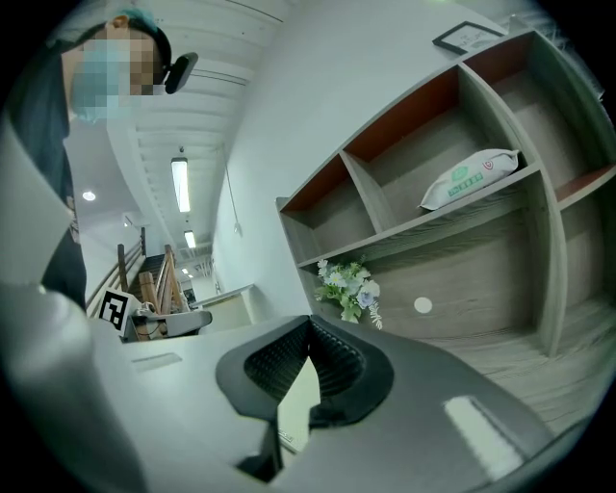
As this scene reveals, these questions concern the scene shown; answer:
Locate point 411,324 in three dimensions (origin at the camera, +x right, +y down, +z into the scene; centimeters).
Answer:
(29.9, 24.2, 35.0)

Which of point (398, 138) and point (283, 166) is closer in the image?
point (398, 138)

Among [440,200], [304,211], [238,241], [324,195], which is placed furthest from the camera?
[238,241]

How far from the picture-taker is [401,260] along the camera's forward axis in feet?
1.179

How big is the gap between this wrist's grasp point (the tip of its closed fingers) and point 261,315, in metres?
1.565

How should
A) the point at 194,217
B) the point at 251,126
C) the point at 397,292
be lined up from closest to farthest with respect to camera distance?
the point at 397,292
the point at 251,126
the point at 194,217

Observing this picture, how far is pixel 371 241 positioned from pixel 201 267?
580.4 centimetres

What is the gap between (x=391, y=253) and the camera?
370 mm

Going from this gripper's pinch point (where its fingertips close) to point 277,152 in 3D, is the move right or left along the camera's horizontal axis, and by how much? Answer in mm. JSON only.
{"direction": "left", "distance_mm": 176}

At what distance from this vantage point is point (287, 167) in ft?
2.186

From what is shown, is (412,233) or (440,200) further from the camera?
(412,233)

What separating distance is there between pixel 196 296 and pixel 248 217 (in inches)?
187.64

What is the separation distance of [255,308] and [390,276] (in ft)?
5.096

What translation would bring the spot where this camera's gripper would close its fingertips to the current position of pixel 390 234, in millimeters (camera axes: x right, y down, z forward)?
(155, -71, 147)

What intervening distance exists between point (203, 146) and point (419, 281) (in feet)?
8.147

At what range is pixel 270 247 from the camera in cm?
93.4

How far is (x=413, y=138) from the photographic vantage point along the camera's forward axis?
27.0 centimetres

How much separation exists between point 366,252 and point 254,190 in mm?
915

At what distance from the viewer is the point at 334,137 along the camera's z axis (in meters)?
0.441

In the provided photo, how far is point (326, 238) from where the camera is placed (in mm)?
546

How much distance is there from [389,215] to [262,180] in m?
0.826

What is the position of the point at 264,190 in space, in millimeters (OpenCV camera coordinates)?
(-301, -344, 877)

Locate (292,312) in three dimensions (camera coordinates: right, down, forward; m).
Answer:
(-0.123, 0.440, 0.877)

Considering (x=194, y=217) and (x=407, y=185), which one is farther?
(x=194, y=217)

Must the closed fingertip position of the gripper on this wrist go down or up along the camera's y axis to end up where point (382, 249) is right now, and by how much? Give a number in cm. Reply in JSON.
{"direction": "up", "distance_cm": 3.6}

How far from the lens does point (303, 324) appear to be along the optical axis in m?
0.095

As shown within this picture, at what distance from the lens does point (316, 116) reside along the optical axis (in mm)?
477
